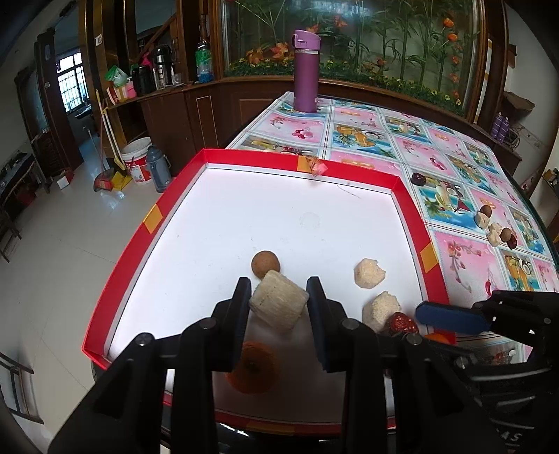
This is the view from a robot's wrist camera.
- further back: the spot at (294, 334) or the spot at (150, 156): spot at (150, 156)
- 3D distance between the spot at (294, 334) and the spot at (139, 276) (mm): 138
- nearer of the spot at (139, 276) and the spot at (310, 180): spot at (139, 276)
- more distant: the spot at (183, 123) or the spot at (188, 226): spot at (183, 123)
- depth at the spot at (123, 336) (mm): 120
